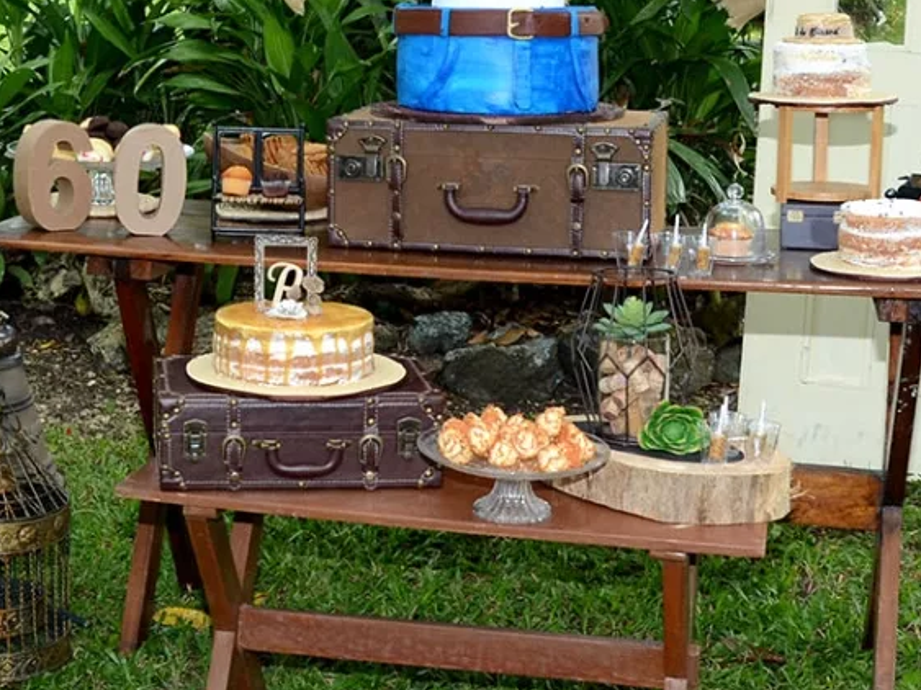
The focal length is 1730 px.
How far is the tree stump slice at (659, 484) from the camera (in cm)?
289.3
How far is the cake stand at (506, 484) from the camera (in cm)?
291.2
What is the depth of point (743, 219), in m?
3.340
